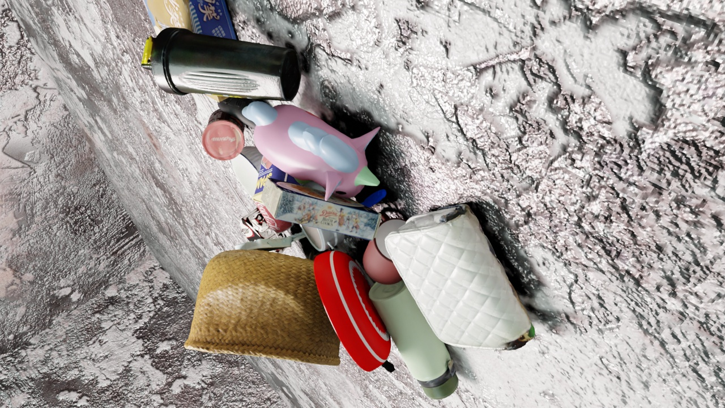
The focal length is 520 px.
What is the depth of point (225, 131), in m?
0.902
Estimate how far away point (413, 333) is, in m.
0.838
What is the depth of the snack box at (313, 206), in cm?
75.7
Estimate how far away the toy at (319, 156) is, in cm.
72.9
